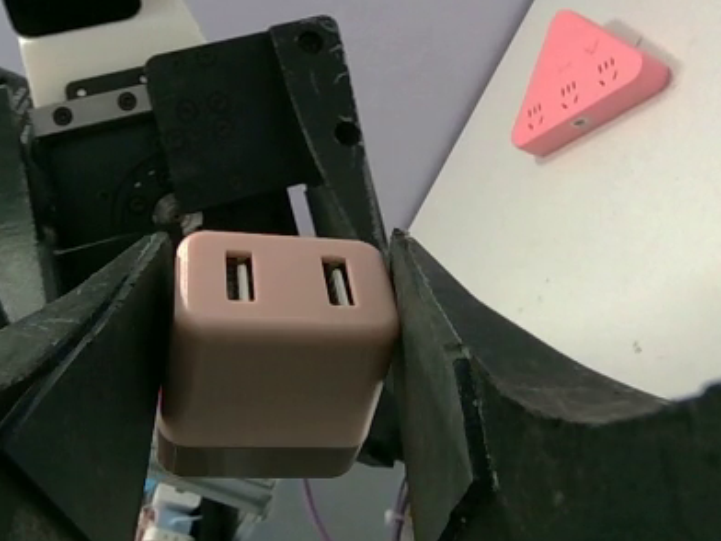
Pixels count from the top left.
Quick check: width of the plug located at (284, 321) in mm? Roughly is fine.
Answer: 38 mm
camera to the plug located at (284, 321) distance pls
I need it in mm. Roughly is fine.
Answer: 121 mm
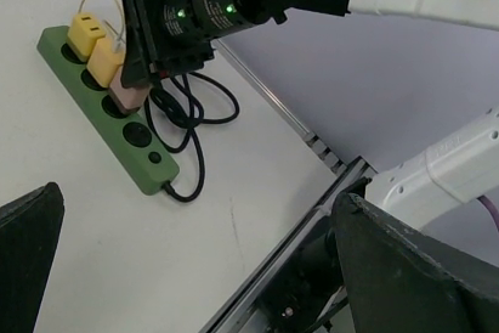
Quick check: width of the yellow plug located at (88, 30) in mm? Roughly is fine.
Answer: 38 mm
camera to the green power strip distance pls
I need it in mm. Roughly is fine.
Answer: 559 mm
